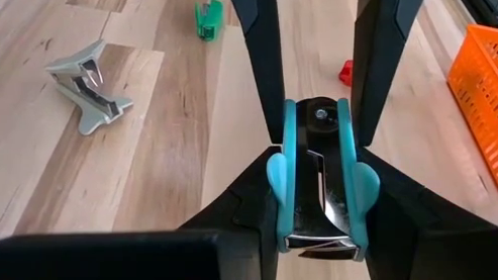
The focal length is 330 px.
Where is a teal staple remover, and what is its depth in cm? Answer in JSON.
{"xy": [325, 185], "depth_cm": 8.9}
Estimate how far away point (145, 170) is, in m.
0.197
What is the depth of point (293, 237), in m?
0.078
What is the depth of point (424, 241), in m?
0.056
